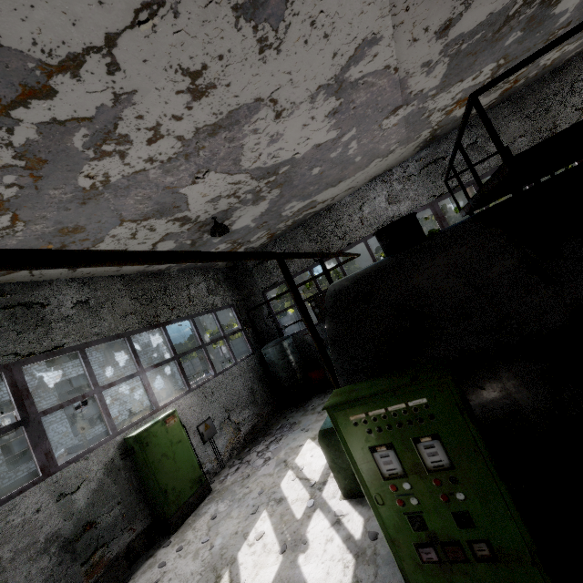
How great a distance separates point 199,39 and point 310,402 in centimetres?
1133

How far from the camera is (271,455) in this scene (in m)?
8.56

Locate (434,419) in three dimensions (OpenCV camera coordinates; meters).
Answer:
(1.35, 1.20, 2.74)

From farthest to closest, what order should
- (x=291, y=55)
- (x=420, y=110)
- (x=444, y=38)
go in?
1. (x=420, y=110)
2. (x=444, y=38)
3. (x=291, y=55)

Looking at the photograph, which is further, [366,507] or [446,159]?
[446,159]

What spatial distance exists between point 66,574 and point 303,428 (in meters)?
6.13

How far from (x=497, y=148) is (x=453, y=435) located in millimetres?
2735

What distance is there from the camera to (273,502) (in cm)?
633

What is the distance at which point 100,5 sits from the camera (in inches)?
107

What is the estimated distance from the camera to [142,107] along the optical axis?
393cm

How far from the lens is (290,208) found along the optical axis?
1018 cm

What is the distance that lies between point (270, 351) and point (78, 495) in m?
7.37

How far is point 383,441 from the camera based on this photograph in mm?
2967

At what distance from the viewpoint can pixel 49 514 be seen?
567cm

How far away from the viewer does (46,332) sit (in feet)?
22.6

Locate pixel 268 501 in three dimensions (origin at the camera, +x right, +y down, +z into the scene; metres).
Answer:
(-0.51, 4.65, 6.46)

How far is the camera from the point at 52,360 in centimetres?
3247

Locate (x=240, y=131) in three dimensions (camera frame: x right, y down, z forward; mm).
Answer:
(-914, -2890, 5270)

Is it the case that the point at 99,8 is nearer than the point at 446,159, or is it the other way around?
the point at 99,8

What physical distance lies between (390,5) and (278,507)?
8.94m

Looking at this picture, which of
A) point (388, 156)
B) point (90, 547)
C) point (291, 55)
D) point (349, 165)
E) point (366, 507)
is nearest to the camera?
point (291, 55)

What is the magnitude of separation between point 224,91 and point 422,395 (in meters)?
4.75
